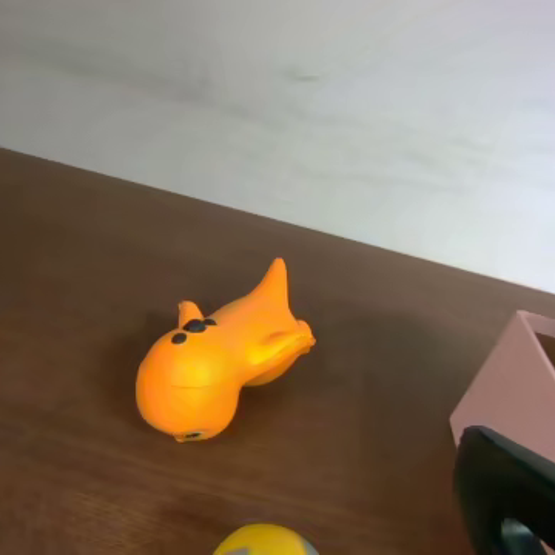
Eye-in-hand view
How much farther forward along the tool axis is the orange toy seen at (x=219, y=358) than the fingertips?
The orange toy seen at (x=219, y=358) lies ahead of the gripper tips, along the gripper axis, by 16.9cm.

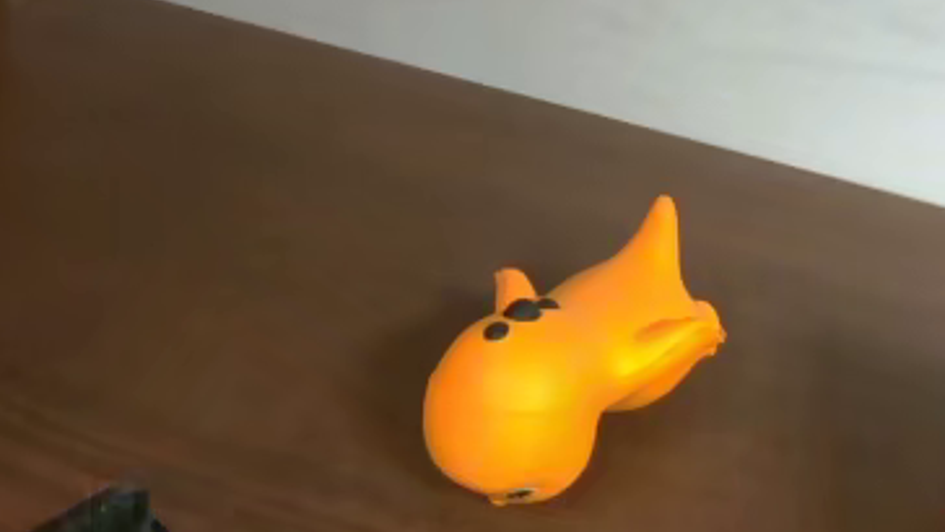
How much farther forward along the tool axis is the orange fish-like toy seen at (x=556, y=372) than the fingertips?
The orange fish-like toy seen at (x=556, y=372) lies ahead of the gripper tips, along the gripper axis, by 16.5cm.

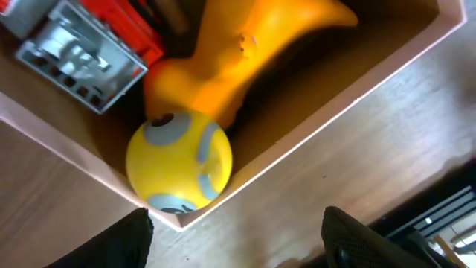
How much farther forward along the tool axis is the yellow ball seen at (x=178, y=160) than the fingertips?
The yellow ball seen at (x=178, y=160) lies ahead of the gripper tips, along the gripper axis, by 2.9cm.

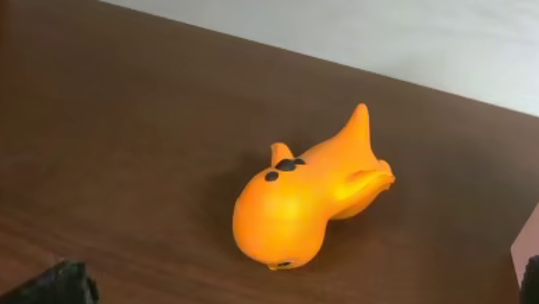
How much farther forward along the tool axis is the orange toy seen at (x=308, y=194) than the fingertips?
The orange toy seen at (x=308, y=194) lies ahead of the gripper tips, along the gripper axis, by 17.0cm.

